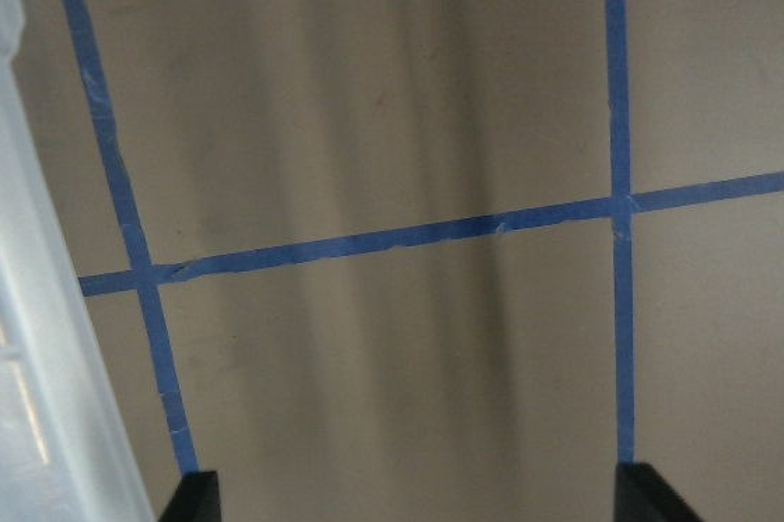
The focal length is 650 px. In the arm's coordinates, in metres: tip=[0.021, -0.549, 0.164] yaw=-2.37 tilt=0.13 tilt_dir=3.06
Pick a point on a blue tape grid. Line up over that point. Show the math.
Blue tape grid: at (375, 238)
Where the gripper would land: (359, 291)
Gap right in the picture ~ 0.008 m
Gap up in the picture ~ 0.027 m
Picture right, in the arm's axes = (cos(yaw), sin(yaw)) = (cos(-2.37), sin(-2.37)) = (-0.717, -0.697)
Picture up, in the arm's axes = (-sin(yaw), cos(yaw)) = (0.697, -0.717)
Move = gap right * picture right + gap up * picture up = 0.008 * (-0.717, -0.697) + 0.027 * (0.697, -0.717) = (0.013, -0.025) m
Target = tip + move = (0.021, -0.549) + (0.013, -0.025) = (0.034, -0.574) m
Length of the move = sqrt(0.013**2 + (-0.025)**2) = 0.028 m
Lined up before the move (within 0.02 m)? 0.028 >= 0.02, so no
